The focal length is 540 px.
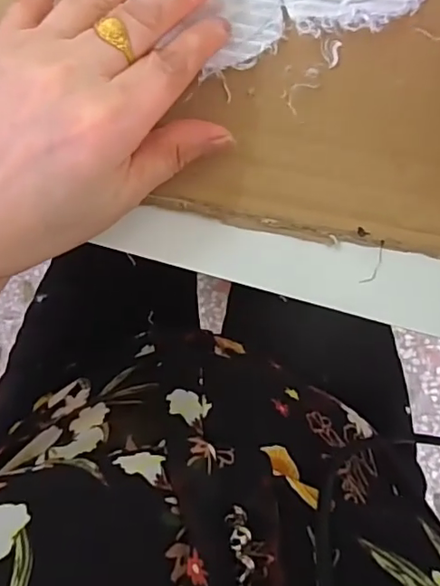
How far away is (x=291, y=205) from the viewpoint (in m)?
0.243

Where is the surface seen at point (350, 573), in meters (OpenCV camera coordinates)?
(0.048, 0.100, 0.227)

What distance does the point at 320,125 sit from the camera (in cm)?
23.6

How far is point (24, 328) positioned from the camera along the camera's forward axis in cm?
49.8

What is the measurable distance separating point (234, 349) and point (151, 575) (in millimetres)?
245

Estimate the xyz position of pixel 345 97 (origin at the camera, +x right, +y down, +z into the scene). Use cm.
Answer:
(5.7, -8.9, 23.5)

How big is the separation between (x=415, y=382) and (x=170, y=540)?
900mm

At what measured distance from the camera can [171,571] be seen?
20.4 cm

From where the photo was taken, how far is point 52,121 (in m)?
0.181

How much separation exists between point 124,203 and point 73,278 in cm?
28.6

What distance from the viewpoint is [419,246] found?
24.4 cm

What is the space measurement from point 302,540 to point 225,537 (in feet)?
0.114

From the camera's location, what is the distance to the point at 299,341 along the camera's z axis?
46.3 centimetres

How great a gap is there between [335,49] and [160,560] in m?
0.214

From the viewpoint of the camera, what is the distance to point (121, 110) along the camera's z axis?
187 mm

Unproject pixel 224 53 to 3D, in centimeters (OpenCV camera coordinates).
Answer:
(0.2, -10.9, 23.2)

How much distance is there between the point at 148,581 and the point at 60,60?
0.180 meters

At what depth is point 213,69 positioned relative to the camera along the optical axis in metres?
0.231
